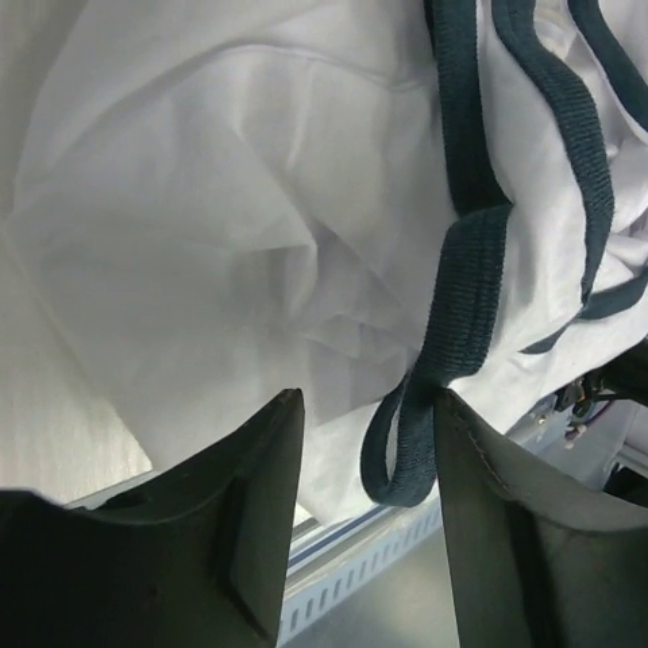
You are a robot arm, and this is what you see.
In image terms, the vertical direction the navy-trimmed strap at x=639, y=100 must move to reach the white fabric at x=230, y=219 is down.
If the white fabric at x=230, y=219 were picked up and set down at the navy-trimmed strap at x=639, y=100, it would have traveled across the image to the right.
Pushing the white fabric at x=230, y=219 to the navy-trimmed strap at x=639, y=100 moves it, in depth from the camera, farther
